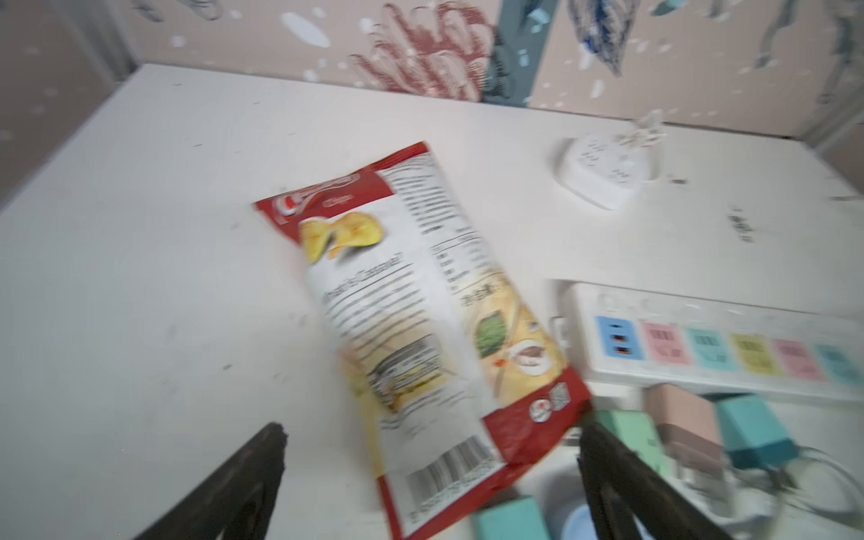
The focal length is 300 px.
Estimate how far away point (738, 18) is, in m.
0.456
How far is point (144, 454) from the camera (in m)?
0.199
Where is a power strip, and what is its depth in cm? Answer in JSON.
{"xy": [643, 338], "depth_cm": 26.0}
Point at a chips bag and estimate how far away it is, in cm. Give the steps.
Position in the image: (469, 390)
Opposite edges: (344, 369), (520, 296)
Size in the image = √((520 - 344)² + (369 - 296)²) = 191 px
Physical size ≈ 14.4 cm
Distance = focal length × physical size / size in the image = 300 × 14.4 / 191 = 22.6 cm
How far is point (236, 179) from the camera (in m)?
0.336
